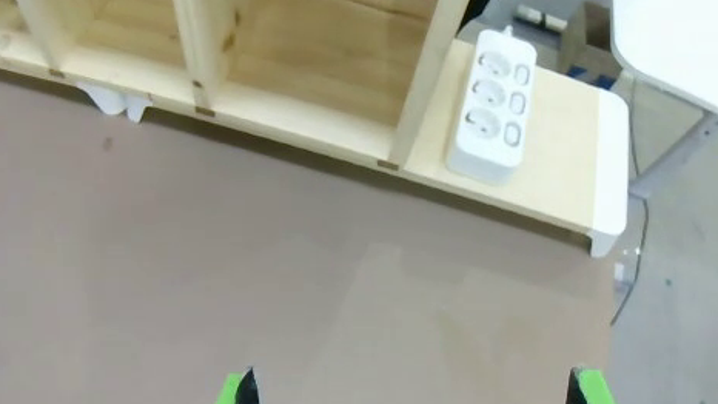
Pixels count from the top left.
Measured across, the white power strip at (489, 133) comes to 7.0 cm.
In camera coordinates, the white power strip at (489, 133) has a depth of 53.5 cm.
